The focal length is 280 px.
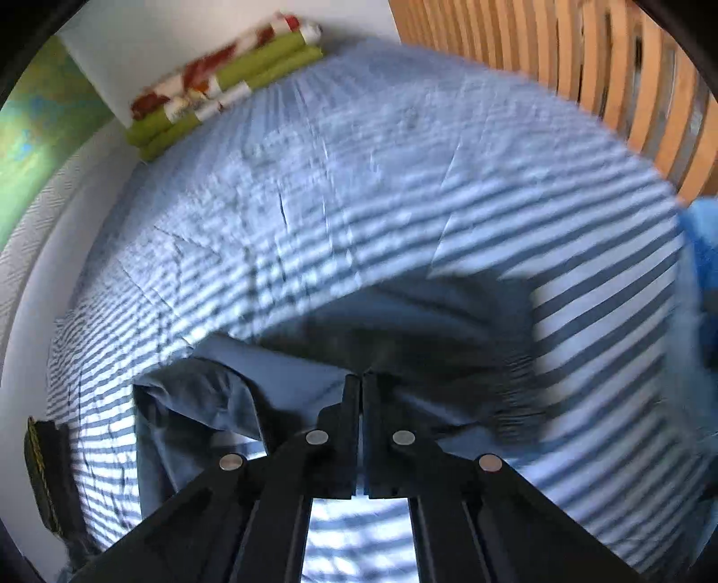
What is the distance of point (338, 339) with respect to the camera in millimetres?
185

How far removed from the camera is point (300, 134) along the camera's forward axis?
1.177 feet

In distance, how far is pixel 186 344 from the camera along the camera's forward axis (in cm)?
24.1

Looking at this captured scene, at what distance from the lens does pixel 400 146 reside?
0.27 meters

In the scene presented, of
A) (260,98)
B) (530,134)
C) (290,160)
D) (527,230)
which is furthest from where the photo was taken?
(260,98)

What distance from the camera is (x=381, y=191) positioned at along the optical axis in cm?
24.3

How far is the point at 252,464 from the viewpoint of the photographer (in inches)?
2.69

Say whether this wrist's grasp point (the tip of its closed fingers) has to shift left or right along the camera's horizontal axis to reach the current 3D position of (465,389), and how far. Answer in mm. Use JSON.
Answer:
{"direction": "right", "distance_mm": 59}

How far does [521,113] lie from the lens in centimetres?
24.9

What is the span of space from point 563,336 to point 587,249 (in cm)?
8.0

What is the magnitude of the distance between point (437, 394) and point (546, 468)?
0.09m

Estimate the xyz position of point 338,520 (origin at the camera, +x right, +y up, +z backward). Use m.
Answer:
(-0.013, -0.133, -0.138)

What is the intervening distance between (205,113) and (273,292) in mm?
1025

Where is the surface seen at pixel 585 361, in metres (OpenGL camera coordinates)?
(0.144, -0.034, -0.132)

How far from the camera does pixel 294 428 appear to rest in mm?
164

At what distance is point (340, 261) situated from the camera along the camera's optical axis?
0.22 meters

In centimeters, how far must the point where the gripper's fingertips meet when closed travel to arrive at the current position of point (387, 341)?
4.9

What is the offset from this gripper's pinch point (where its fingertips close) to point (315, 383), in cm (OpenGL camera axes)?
(-2.8, -0.9, -3.7)

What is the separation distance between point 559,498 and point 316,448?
0.499 ft

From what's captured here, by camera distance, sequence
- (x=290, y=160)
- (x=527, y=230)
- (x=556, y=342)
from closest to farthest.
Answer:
(x=556, y=342)
(x=527, y=230)
(x=290, y=160)

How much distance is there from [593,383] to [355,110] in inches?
17.22

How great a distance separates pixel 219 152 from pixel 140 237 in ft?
0.78

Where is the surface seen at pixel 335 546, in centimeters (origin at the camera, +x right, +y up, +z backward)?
(-1.5, -15.2, -13.0)

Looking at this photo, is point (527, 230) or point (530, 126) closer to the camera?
point (527, 230)

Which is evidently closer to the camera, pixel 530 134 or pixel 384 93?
pixel 530 134

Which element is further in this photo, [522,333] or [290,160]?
[290,160]

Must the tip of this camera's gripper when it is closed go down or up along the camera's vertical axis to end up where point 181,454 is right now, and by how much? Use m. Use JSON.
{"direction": "down", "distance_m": 0.078}
